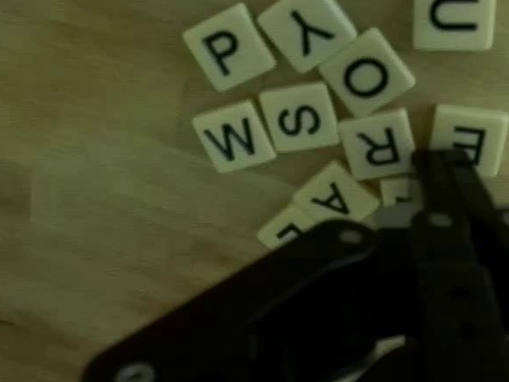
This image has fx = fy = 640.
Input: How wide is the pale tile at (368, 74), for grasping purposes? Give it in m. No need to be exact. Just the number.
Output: 0.02
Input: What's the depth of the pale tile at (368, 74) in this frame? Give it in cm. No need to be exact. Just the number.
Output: 16
